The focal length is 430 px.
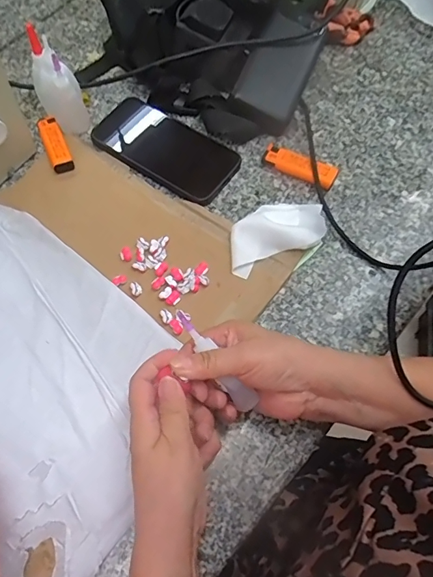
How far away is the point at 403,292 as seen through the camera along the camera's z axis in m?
0.443

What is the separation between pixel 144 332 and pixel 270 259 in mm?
147

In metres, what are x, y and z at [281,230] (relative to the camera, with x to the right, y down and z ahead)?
(0.061, -0.054, 0.443)

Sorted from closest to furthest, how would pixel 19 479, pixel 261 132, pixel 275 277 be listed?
pixel 19 479 < pixel 275 277 < pixel 261 132

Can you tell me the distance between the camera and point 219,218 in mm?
469

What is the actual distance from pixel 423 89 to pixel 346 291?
297 millimetres

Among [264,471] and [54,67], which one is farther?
[54,67]

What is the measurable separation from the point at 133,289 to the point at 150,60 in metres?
0.294

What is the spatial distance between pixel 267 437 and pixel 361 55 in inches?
19.44

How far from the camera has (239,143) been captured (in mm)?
525

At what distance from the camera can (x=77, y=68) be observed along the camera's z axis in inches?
22.69

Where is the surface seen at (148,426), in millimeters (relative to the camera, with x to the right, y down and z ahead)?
(-48, 96, 290)

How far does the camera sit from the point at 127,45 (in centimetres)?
52.9

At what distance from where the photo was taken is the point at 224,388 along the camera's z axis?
1.097 ft

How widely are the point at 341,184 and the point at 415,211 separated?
3.15 inches

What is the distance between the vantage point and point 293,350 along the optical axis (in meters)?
0.317

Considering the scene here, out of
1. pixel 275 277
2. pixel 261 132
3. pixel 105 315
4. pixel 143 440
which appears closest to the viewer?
pixel 143 440

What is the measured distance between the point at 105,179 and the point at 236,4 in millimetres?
251

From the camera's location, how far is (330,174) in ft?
1.610

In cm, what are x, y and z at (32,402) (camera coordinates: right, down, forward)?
(-16.0, 10.0, 35.3)

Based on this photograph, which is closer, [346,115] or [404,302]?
[404,302]

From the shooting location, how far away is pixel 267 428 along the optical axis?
1.221 feet

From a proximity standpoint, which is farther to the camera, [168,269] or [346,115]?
[346,115]
